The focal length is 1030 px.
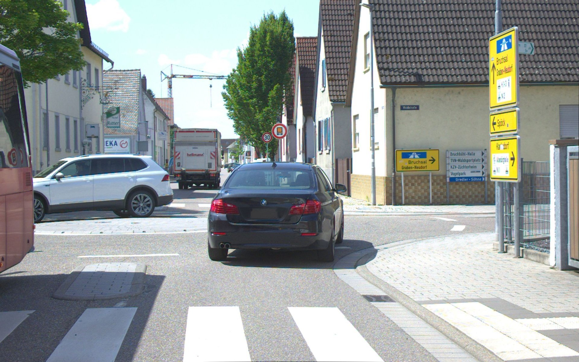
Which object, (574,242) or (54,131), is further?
(54,131)

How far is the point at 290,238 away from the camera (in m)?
14.2

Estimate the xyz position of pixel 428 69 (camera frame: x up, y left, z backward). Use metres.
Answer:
(3.38, -4.44, -32.67)

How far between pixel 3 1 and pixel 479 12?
15498mm

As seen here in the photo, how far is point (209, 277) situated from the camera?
13.2 meters

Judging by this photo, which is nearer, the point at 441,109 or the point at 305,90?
the point at 441,109

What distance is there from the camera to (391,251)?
55.5 ft

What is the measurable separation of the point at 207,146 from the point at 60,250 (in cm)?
4245

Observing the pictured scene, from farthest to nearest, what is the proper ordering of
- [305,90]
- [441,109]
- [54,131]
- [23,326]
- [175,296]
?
[305,90]
[54,131]
[441,109]
[175,296]
[23,326]

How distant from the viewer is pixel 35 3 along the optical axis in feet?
101

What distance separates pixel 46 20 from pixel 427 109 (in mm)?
11948

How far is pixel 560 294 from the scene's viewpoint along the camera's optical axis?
11436 millimetres

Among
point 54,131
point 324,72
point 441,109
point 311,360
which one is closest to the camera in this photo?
point 311,360

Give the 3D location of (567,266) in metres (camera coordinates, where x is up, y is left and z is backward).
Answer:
(-1.15, -3.65, -13.47)

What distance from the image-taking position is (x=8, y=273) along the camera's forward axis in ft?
37.2

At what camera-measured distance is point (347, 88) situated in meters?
46.7

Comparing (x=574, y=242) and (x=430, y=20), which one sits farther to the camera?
(x=430, y=20)

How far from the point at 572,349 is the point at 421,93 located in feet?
81.3

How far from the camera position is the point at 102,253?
16.9 m

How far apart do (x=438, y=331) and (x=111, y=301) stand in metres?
3.56

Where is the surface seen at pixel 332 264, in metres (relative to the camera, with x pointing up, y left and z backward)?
(-1.25, -0.65, -14.94)

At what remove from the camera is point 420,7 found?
113 ft

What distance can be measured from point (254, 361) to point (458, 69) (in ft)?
85.6
